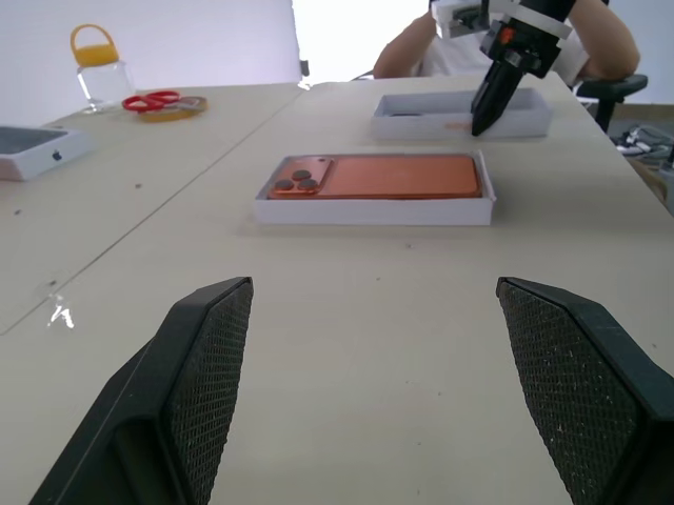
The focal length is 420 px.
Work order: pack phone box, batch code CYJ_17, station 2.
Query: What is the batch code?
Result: The batch code is CYJ_17.
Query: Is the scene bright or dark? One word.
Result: Bright
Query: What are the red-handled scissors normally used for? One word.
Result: Cutting
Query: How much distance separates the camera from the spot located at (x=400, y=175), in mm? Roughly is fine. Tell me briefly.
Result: 326 mm.
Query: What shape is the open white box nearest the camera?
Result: A shallow rectangle
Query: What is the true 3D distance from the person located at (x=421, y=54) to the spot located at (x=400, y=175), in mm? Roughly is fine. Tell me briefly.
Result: Roughly 835 mm in a straight line.
